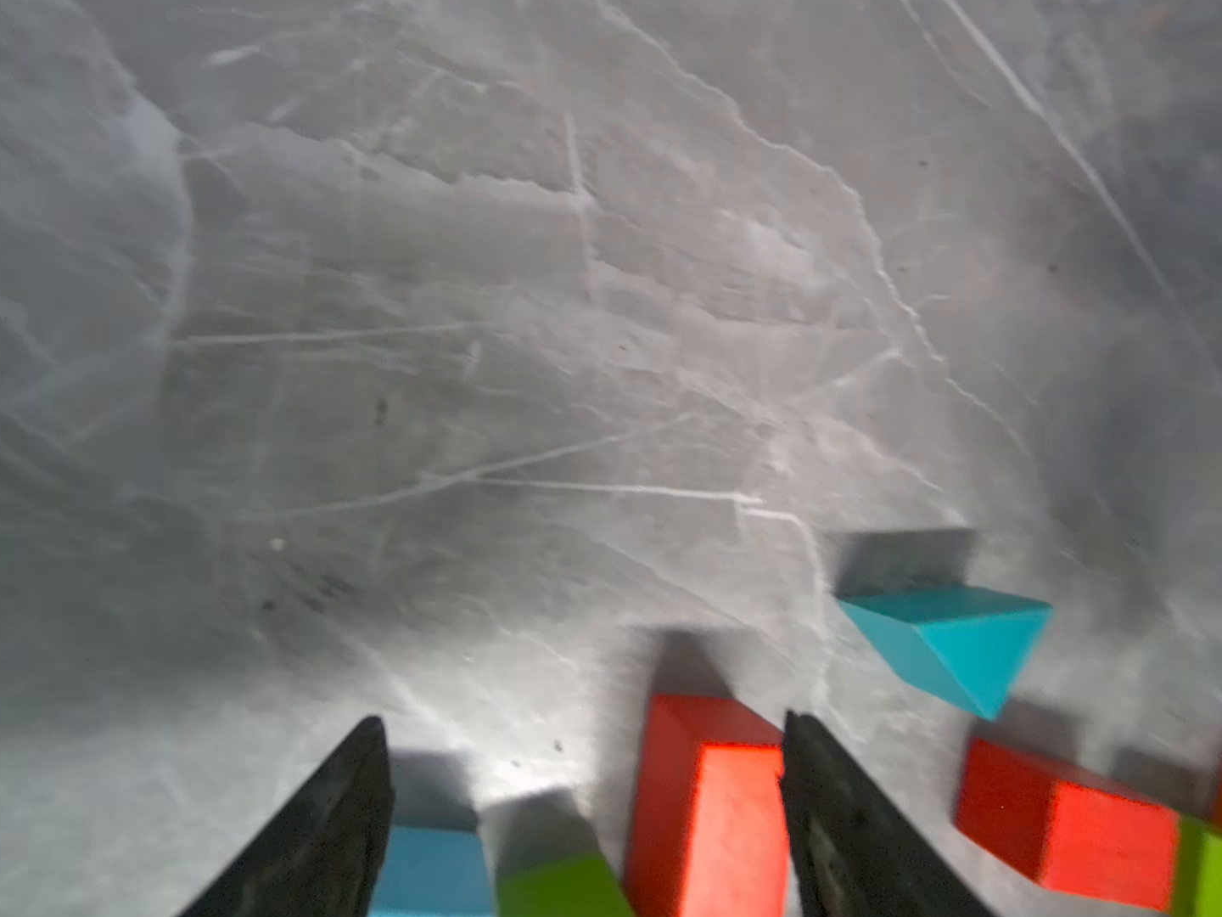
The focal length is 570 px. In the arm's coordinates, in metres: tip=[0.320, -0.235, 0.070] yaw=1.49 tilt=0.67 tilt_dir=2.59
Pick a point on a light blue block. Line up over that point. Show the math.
Light blue block: pixel (956, 636)
Where the gripper would land: (534, 653)
Offset right in the image ≈ 0.111 m
Offset up in the image ≈ 0.002 m
Image right, in the arm's axes = (cos(yaw), sin(yaw)) = (cos(1.49), sin(1.49)) = (0.081, 0.997)
Image up, in the arm's axes = (-sin(yaw), cos(yaw)) = (-0.997, 0.081)
Move = offset right × image right + offset up × image up = 0.111 × (0.081, 0.997) + 0.002 × (-0.997, 0.081) = (0.007, 0.111) m
New position = tip + move = (0.320, -0.235) + (0.007, 0.111) = (0.327, -0.124) m
Length of the move = √(0.007² + 0.111²) = 0.111 m
Lined up already (within 0.02 m)? 0.111 ≥ 0.02, so no
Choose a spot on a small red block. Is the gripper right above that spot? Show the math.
Small red block: pixel (1086, 837)
Where the gripper would land: (534, 653)
Offset right in the image ≈ 0.163 m
Offset up in the image ≈ -0.057 m
Image right, in the arm's axes = (cos(yaw), sin(yaw)) = (cos(1.49), sin(1.49)) = (0.081, 0.997)
Image up, in the arm's axes = (-sin(yaw), cos(yaw)) = (-0.997, 0.081)
Move = offset right × image right + offset up × image up = 0.163 × (0.081, 0.997) + (-0.057) × (-0.997, 0.081) = (0.070, 0.158) m
New position = tip + move = (0.320, -0.235) + (0.070, 0.158) = (0.390, -0.077) m
Length of the move = √(0.070² + 0.158²) = 0.173 m
Lined up (within 0.02 m)? 0.173 ≥ 0.02, so no
